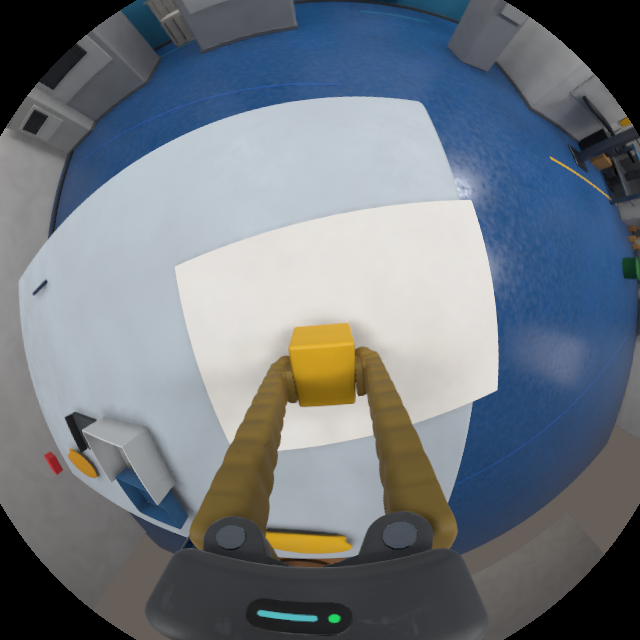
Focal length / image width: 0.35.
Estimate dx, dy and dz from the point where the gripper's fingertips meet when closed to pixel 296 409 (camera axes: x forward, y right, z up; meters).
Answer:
(0.052, -0.037, -0.066)

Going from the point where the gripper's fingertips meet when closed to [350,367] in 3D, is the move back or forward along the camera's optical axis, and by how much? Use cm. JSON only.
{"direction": "back", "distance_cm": 3.9}

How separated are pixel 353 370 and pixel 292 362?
53 millimetres

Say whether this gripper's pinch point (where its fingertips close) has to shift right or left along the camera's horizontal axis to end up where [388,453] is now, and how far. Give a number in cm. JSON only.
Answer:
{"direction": "right", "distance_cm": 2.2}

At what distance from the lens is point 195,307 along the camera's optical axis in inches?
10.54

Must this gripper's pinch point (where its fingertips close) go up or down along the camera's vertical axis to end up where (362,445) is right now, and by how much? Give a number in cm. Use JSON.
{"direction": "down", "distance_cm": 13.1}

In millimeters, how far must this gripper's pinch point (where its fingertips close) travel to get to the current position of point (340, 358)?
49

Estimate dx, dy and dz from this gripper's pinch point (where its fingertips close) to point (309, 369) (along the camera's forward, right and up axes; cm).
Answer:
(-3.8, -1.5, 1.1)

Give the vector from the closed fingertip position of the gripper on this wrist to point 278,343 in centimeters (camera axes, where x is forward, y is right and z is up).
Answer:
(4.2, -5.7, 2.5)

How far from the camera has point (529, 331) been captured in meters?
1.009

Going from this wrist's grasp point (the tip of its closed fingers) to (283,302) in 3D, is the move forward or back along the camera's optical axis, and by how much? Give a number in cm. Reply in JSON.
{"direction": "forward", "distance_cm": 3.6}

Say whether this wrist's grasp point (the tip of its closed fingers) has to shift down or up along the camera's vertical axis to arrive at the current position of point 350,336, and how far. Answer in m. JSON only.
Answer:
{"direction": "up", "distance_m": 0.040}

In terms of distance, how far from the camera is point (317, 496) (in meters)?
0.304

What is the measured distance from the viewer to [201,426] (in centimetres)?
29.4

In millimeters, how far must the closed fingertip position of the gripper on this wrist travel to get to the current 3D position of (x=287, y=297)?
99

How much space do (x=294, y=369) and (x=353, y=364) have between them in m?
0.051

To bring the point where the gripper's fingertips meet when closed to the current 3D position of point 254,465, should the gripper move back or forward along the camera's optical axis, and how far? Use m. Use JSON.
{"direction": "back", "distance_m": 0.149}

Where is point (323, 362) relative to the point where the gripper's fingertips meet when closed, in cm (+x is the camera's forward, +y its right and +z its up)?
(-4.1, -0.3, 1.8)

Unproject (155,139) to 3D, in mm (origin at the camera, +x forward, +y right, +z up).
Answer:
(928, -1223, 1342)

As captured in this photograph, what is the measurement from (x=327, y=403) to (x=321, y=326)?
0.075 meters
